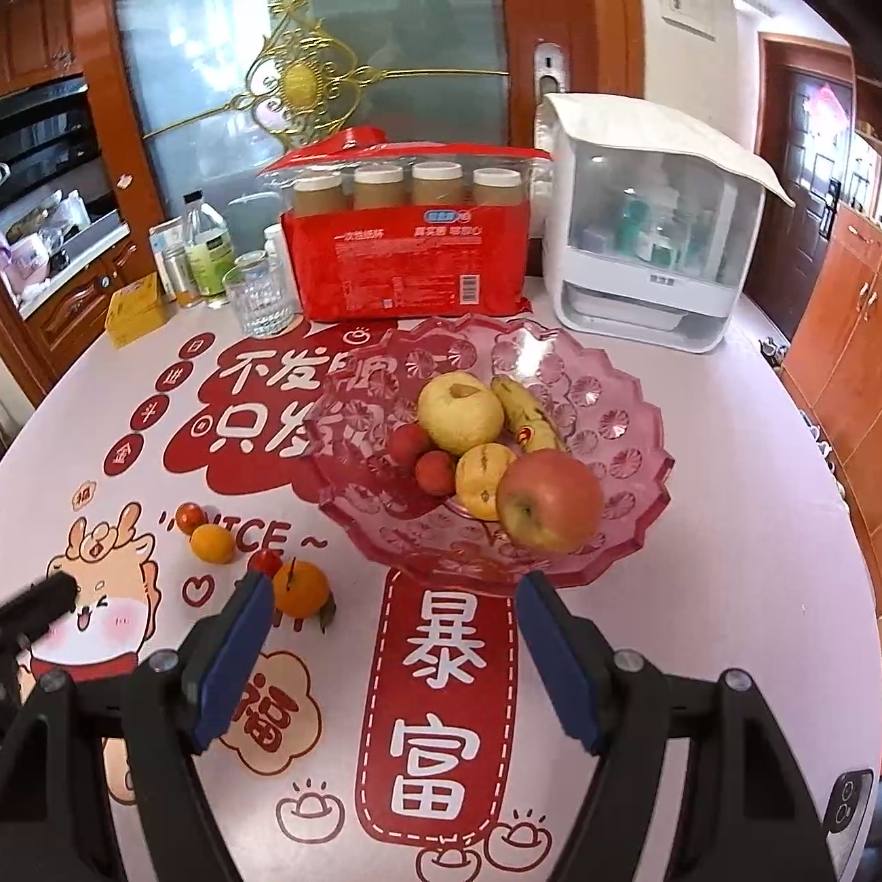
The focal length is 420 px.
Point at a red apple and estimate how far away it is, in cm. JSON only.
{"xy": [549, 500], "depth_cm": 22.3}
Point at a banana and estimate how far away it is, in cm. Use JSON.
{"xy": [525, 414], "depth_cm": 31.9}
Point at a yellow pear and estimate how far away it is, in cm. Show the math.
Pixel: (483, 480)
Opposite edges: (470, 515), (492, 442)
Size in the image = √((492 − 470)² + (515 − 442)²) = 76 px
Physical size ≈ 5.3 cm
Distance from the camera = focal length × physical size ÷ size in the image = 420 × 5.3 ÷ 76 = 29.3 cm
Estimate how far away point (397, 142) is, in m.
0.464
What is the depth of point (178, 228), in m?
0.567
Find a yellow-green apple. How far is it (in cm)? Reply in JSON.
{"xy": [459, 414], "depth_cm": 30.7}
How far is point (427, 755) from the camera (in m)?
0.209
